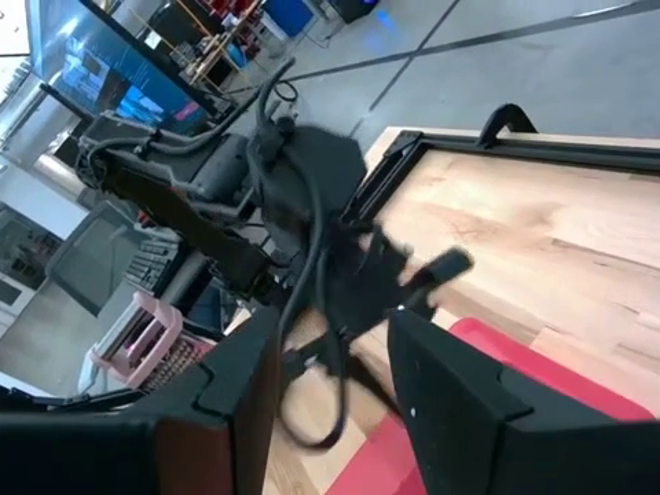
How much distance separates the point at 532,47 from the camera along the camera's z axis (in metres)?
2.44

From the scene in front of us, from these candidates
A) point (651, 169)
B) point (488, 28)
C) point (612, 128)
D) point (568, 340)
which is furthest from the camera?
point (488, 28)

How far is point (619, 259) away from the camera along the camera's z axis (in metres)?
0.45

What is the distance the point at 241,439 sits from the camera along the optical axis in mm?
62

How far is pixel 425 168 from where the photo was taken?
766 mm

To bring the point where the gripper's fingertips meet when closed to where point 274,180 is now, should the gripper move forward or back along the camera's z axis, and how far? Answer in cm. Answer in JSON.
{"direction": "forward", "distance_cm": 17.8}

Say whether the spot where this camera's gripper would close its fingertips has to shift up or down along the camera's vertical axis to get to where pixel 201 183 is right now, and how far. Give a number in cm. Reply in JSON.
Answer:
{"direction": "up", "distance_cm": 7.1}

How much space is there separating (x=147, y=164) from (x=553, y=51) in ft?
8.05

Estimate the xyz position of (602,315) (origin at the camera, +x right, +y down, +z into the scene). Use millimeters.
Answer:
(248, 62, 426)

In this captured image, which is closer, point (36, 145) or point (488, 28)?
point (488, 28)

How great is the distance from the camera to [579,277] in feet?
1.52

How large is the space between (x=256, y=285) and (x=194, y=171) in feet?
1.26

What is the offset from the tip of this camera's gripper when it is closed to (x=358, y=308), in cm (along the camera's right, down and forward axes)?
(1.8, 2.5, 21.9)

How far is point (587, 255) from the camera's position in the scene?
0.47 metres

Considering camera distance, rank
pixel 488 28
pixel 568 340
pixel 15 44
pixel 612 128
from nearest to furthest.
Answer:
1. pixel 568 340
2. pixel 612 128
3. pixel 488 28
4. pixel 15 44

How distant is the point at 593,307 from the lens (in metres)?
0.44

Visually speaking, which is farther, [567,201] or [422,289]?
[567,201]

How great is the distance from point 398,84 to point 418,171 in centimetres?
281.9

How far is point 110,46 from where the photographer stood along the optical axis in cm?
95.4

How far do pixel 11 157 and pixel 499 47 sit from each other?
4.85m

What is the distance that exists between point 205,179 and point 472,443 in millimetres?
322

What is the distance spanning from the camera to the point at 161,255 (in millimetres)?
1238

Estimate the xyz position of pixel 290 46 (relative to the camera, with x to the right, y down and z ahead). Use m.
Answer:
(-0.508, -2.554, 5.652)

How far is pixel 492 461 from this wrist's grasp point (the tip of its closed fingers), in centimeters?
5.1

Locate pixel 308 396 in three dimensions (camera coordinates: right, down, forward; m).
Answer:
(-0.031, 0.210, 0.627)

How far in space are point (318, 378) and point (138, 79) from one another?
810 mm

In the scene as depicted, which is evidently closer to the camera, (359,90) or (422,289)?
(422,289)
